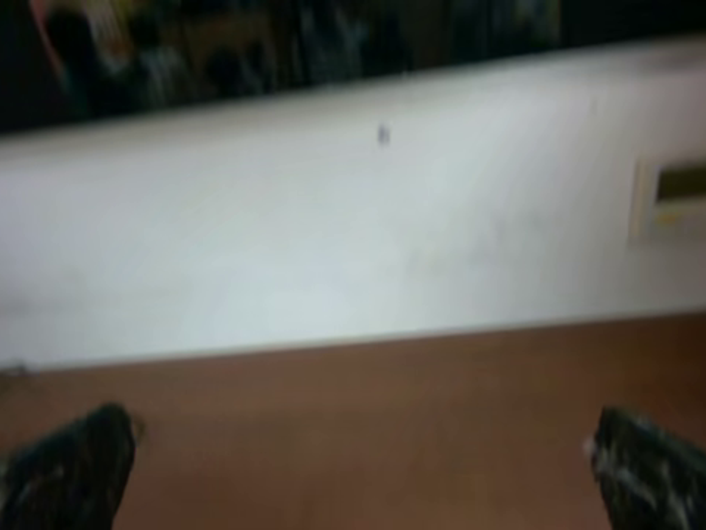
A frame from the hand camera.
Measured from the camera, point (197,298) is 78 cm away.
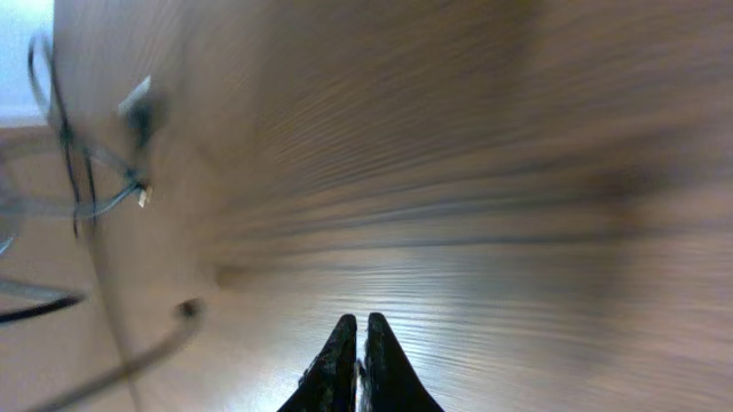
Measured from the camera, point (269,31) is 17 cm away.
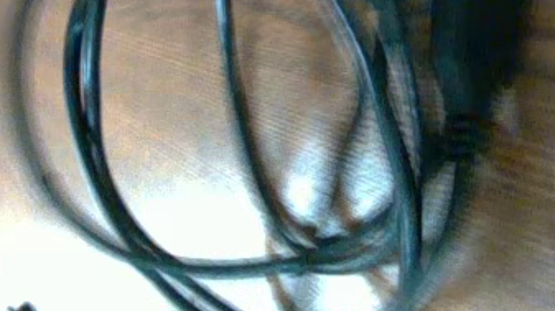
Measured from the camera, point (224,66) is 23 cm away.
